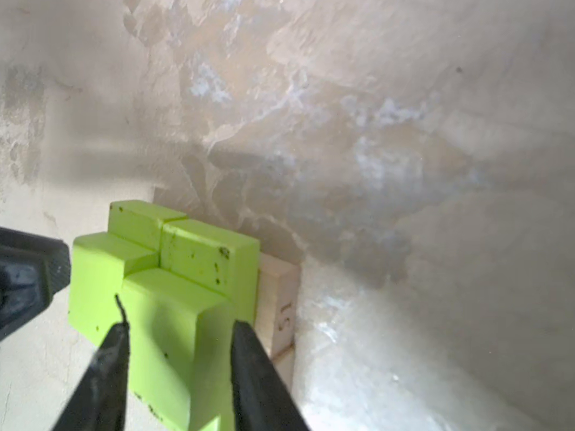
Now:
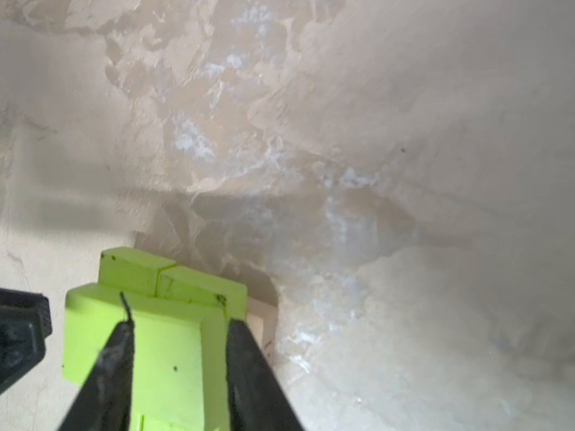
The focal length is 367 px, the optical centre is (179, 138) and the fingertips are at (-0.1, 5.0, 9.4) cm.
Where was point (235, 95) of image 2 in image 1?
[253, 28]
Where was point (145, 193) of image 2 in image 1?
[162, 146]
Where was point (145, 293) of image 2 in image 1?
[149, 246]
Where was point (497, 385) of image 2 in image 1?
out of view
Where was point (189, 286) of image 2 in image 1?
[193, 240]
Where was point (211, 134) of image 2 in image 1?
[228, 76]
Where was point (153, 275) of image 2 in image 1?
[158, 226]
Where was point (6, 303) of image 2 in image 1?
[11, 244]
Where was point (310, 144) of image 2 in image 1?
[339, 75]
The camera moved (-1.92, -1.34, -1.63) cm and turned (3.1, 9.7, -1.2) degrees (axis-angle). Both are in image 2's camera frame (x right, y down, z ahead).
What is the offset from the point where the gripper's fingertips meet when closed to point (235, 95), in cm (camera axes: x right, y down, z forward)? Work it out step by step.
Match in image 1: (253, 28)
Lens distortion: small
Corrected for the turn = (253, 28) rotated by (-3.1, -9.7, 1.2) degrees = (191, 52)
Disparity in x = 191 - 235 = -44 px
Pixels from centre = 191 - 179 = 12 px
Depth = (focal length · move right - pixels from centre · move ahead) / disparity = (367 · (-1.92) - 12 · (-1.63)) / (-44) = (-704.64 - (-19.56)) / (-44) = -685.08 / (-44) = 15.6 cm
Right of the camera ≈ 2.3 cm
Down from the camera ≈ -1.7 cm
Offset = (right, down, depth) - fingertips = (2.3, -1.7, 15.6) - (-0.1, 5.0, 9.4) = (2.4, -6.7, 6.2) cm
Would the fingertips close on that exact spot? no
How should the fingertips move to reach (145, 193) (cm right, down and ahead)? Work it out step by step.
Match in image 1: (162, 146)
Lens distortion: small
Corrected for the turn = (162, 146) rotated by (-3.1, -9.7, 1.2) degrees = (98, 165)
Disparity in x = 98 - 145 = -47 px
Pixels from centre = 98 - 179 = -81 px
Depth = (focal length · move right - pixels from centre · move ahead) / disparity = (367 · (-1.92) - (-81) · (-1.63)) / (-47) = (-704.64 - 132.03) / (-47) = -836.67 / (-47) = 17.8 cm
Right of the camera ≈ -1.7 cm
Down from the camera ≈ 2.5 cm
Offset = (right, down, depth) - fingertips = (-1.7, 2.5, 17.8) - (-0.1, 5.0, 9.4) = (-1.6, -2.5, 8.4) cm
Would the fingertips close on that exact spot? no
